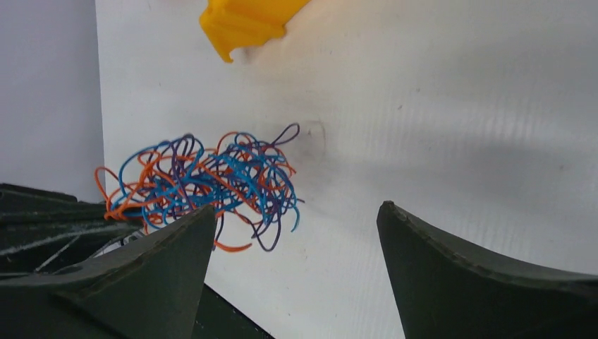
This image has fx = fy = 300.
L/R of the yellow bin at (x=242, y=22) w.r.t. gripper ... Left.
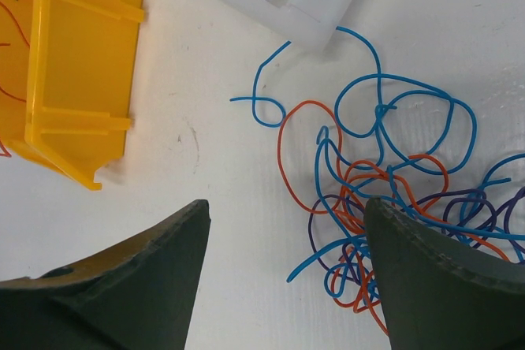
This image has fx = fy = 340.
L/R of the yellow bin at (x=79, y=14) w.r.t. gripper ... Left.
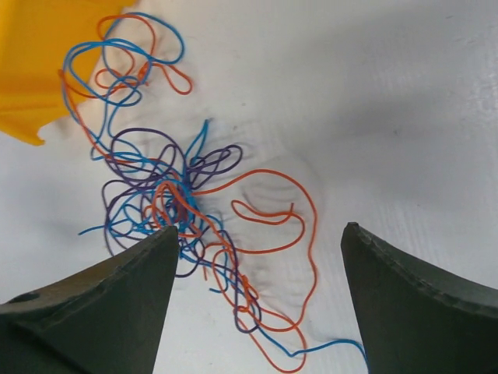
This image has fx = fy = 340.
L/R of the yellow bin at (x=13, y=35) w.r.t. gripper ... Left.
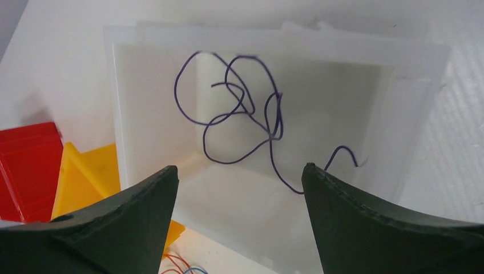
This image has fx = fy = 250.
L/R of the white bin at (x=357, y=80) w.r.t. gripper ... Right.
